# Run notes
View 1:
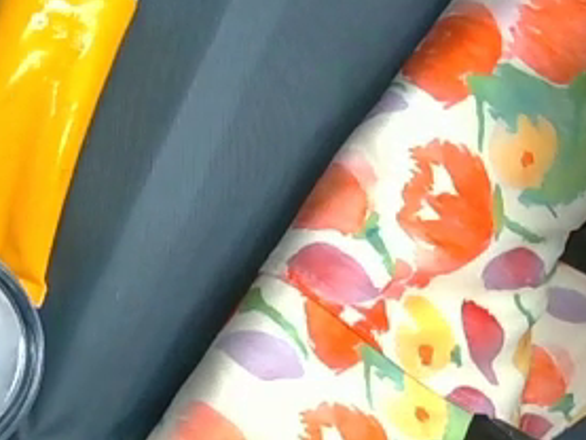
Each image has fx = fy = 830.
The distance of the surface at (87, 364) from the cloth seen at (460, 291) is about thirteen centimetres.
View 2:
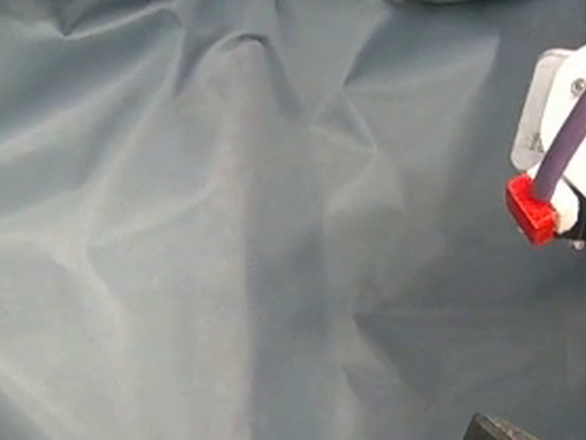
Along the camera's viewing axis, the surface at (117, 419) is thirty-two centimetres out.
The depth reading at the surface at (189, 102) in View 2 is thirty-six centimetres.
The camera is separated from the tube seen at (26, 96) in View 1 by twenty-two centimetres.
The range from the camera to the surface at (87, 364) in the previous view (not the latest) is twenty-four centimetres.
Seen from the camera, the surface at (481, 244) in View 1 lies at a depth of twenty-nine centimetres.
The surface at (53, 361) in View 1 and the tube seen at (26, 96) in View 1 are seven centimetres apart.
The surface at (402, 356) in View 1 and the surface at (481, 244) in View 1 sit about five centimetres from each other.
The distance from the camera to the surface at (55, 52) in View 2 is thirty-four centimetres.
